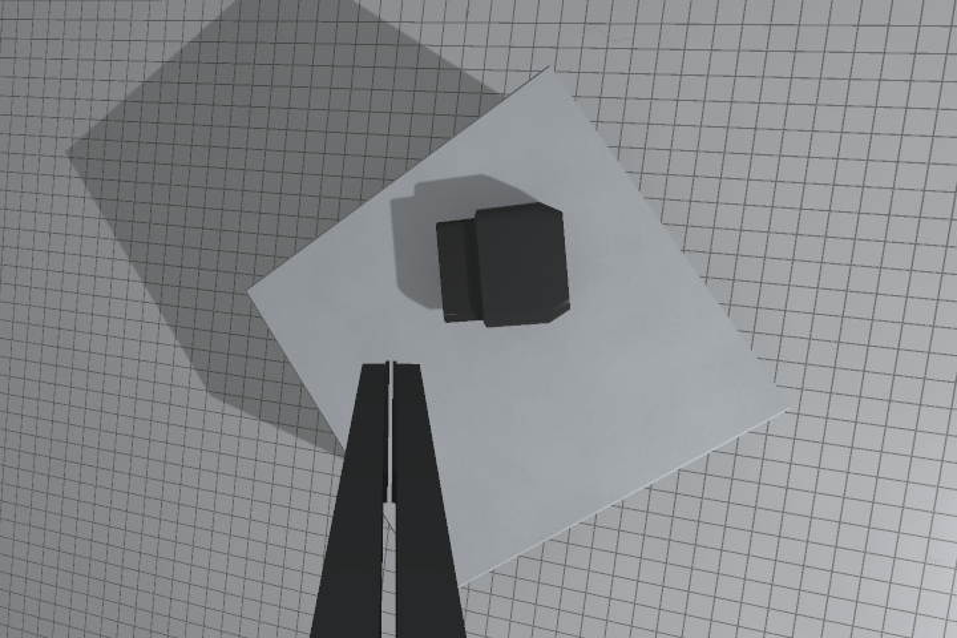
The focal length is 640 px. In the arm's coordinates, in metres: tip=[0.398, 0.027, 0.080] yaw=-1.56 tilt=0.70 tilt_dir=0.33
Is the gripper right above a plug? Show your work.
Plug: pixel (504, 266)
Spot straight below the gripper: (458, 343)
Offset right in the image ≈ 0.014 m
Offset up in the image ≈ 0.023 m
Image right, in the arm's axes = (cos(yaw), sin(yaw)) = (cos(-1.56), sin(-1.56)) = (0.011, -1.000)
Image up, in the arm's axes = (-sin(yaw), cos(yaw)) = (1.000, 0.011)
Move = offset right · image right + offset up · image up = 0.014 · (0.011, -1.000) + 0.023 · (1.000, 0.011) = (0.023, -0.014) m
Target = tip + move = (0.398, 0.027) + (0.023, -0.014) = (0.421, 0.013) m
Length of the move = √(0.023² + (-0.014)²) = 0.027 m
Lined up (within 0.02 m)? 0.027 ≥ 0.02, so no
